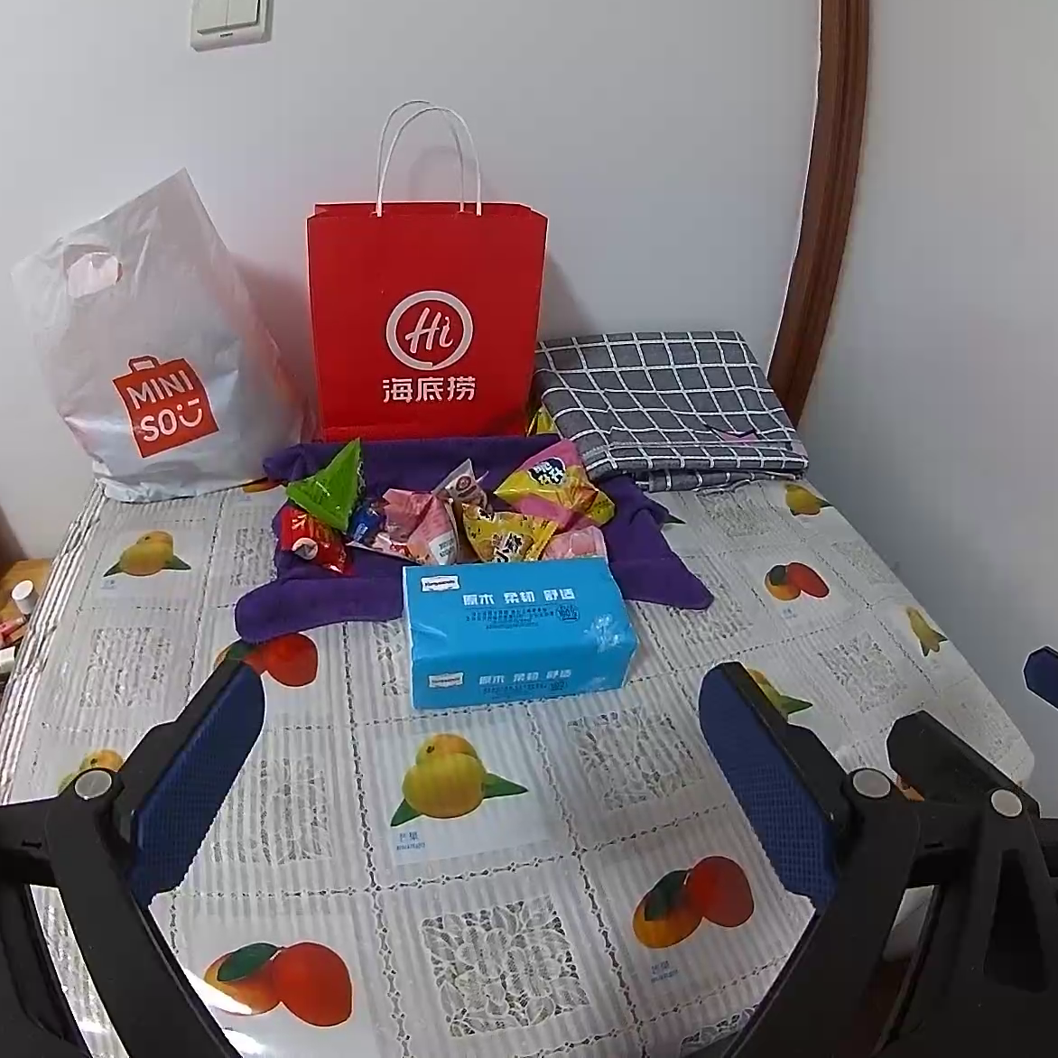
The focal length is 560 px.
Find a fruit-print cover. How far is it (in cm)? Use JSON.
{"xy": [474, 833], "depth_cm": 29.6}
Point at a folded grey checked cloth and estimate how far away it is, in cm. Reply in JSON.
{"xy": [672, 408], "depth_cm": 65.0}
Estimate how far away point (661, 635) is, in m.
0.437
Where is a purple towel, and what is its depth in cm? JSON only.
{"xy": [302, 607], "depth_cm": 40.7}
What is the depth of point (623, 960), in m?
0.231
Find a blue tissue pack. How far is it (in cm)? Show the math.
Pixel: (519, 634)
Edges: (410, 639), (633, 626)
Size in the image = √((633 − 410)² + (639 − 626)²) = 223 px
True size ≈ 15.1 cm
Distance from the camera = focal length × true size / size in the image = 560 × 15.1 / 223 = 37.9 cm
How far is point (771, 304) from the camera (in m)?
0.736
